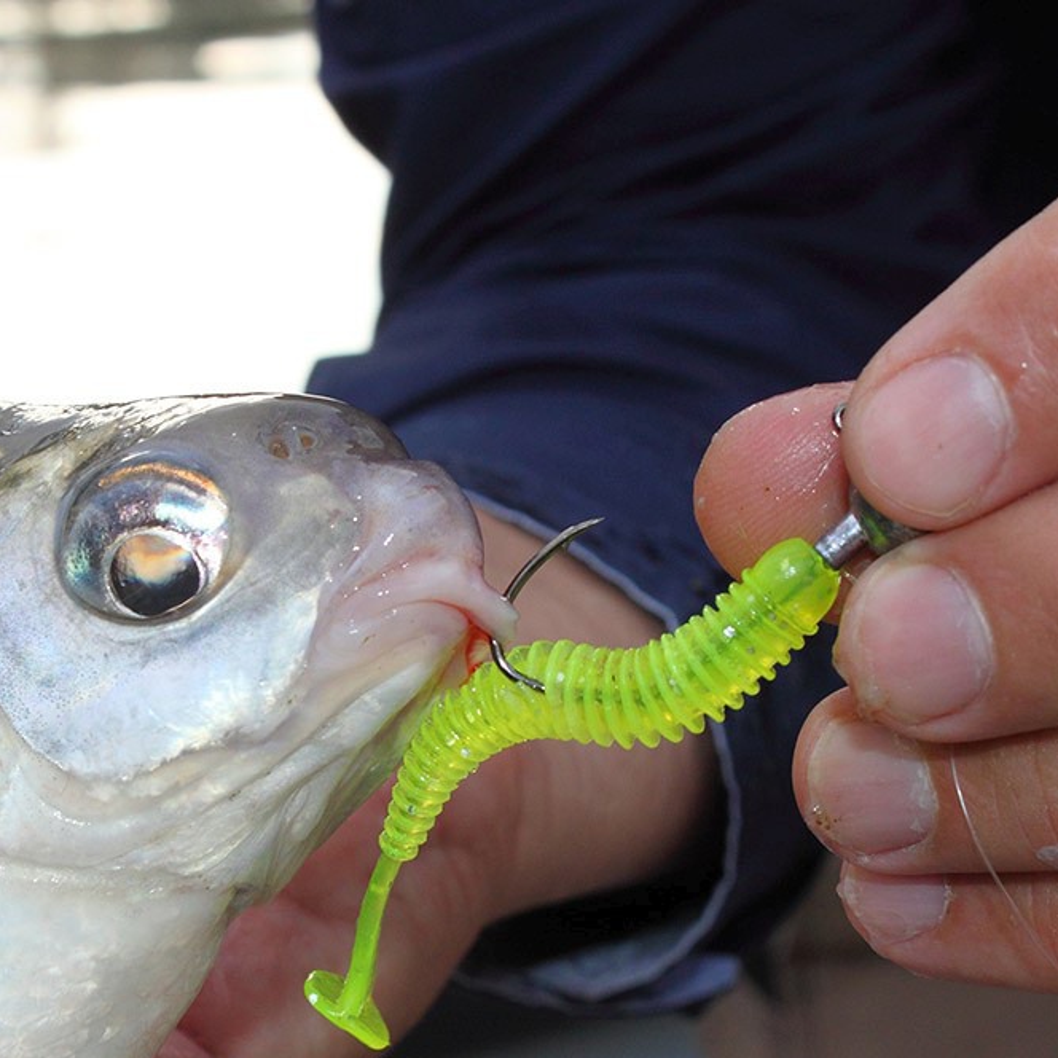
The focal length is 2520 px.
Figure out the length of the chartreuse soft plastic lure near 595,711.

6.3 centimeters

